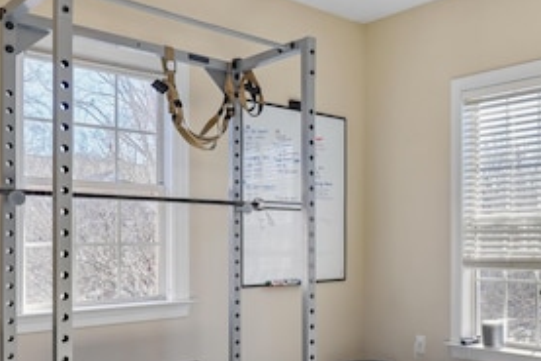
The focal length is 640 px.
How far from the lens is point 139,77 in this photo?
3.82 m

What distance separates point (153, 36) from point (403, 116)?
1.73 meters

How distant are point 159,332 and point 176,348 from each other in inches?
5.8

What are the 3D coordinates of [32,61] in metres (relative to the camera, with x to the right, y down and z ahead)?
(-1.14, -0.58, 3.49)

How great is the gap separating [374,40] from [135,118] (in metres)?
1.91

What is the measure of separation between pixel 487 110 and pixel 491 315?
1.31m

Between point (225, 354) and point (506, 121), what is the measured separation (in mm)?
2236

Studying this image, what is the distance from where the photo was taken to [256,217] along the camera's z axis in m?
4.13

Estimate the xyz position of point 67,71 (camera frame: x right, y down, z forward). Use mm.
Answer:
(-703, -386, 2506)

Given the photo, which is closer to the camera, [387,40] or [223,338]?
[223,338]

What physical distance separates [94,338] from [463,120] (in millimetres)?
2523

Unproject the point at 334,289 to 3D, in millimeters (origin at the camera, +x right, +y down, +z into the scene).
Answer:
(467, 783, 4503)

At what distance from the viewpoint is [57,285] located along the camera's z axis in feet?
7.99

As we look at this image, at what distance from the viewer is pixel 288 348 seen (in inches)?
165

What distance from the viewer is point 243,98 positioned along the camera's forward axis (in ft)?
11.4

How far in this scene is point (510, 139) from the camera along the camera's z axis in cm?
374

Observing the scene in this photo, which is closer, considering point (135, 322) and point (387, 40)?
point (135, 322)

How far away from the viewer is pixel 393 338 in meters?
4.40

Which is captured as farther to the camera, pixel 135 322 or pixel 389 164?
pixel 389 164

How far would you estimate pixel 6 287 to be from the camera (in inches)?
117

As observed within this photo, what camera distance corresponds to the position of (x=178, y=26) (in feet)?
12.8
